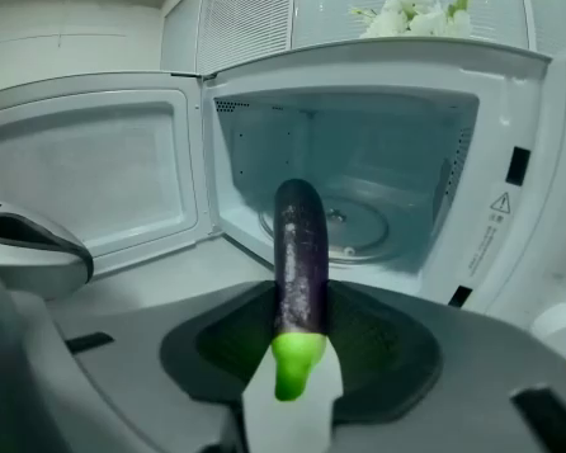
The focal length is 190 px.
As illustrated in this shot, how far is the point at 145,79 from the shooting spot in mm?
155

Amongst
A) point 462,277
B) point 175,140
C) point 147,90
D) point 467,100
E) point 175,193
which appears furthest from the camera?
point 175,193

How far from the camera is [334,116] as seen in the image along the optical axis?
0.363 meters

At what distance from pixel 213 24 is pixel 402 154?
1712 mm

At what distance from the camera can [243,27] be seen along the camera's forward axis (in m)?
0.813

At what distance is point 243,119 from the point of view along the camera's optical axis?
0.263 m

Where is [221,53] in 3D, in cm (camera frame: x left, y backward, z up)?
(47.8, -100.8, 119.9)

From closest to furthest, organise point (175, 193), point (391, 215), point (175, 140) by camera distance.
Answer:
1. point (175, 140)
2. point (175, 193)
3. point (391, 215)

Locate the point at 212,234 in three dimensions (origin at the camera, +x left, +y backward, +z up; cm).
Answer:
(11.6, -31.3, -1.4)

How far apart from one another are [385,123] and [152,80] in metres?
0.391

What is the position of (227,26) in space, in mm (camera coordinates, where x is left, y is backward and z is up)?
(432, -876, 1358)

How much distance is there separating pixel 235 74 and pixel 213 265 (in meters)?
0.251

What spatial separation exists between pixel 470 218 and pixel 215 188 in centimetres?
29.5

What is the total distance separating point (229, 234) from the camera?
0.993ft

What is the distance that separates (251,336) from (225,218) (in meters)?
0.229

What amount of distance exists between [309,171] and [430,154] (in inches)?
10.66

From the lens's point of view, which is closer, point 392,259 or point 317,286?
point 317,286

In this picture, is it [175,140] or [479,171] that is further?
[175,140]

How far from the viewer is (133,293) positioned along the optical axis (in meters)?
0.214

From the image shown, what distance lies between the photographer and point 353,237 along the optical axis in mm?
252

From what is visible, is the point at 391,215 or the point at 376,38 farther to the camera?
the point at 391,215

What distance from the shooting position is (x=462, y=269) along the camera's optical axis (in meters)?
0.105

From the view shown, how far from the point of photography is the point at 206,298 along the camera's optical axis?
0.080 metres
